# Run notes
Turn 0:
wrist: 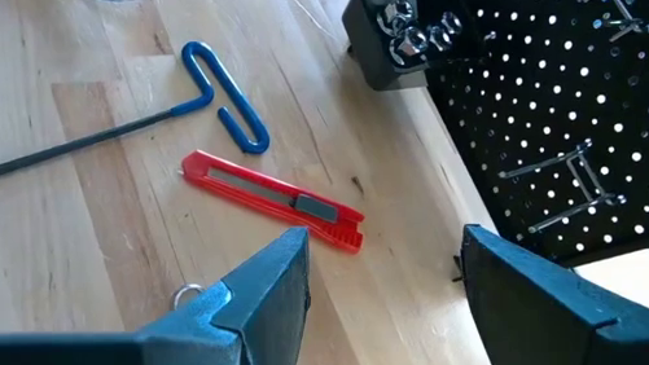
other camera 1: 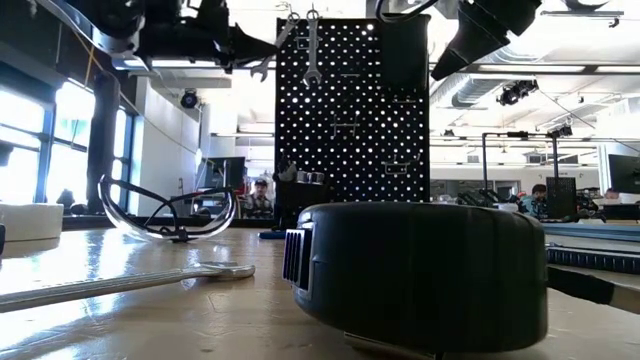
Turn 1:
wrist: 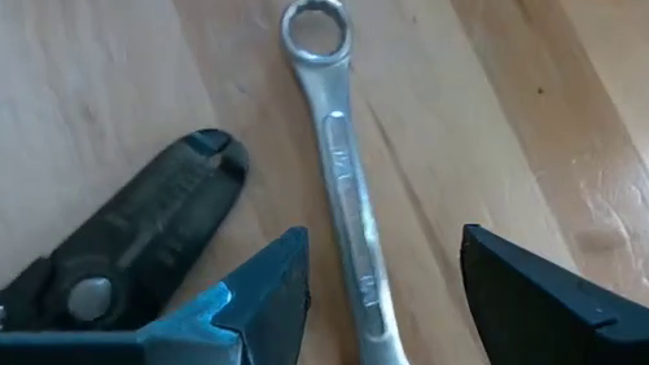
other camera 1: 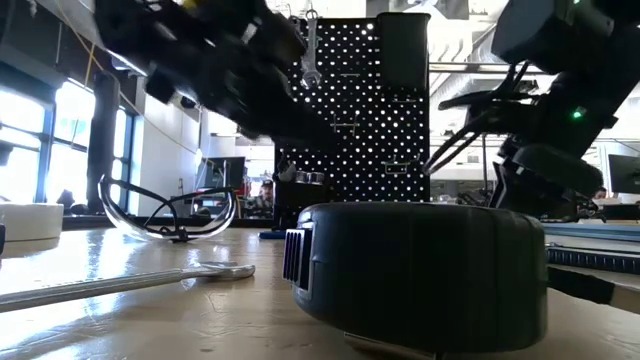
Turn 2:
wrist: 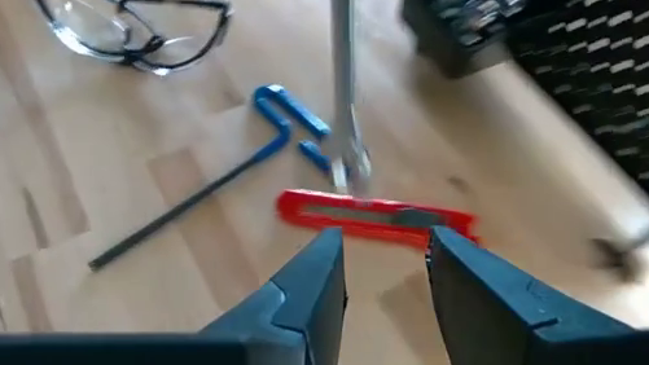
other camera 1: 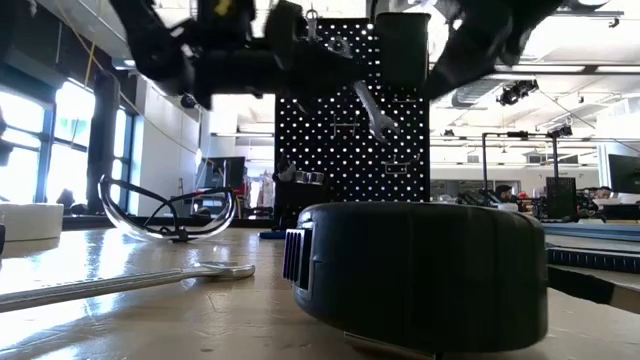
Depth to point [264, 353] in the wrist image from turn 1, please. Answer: 0.069 m
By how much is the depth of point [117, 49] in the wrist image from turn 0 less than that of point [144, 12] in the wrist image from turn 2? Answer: 0.065 m
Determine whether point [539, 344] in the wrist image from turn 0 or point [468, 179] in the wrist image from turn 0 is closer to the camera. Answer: point [539, 344] in the wrist image from turn 0
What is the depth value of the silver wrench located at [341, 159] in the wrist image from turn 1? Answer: 0.120 m
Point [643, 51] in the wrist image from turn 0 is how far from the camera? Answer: 0.280 m
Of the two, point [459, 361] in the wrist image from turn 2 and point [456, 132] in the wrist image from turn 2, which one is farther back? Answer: point [456, 132] in the wrist image from turn 2
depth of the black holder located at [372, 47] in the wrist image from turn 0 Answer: 0.346 m
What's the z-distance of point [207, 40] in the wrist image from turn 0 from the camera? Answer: 0.353 m
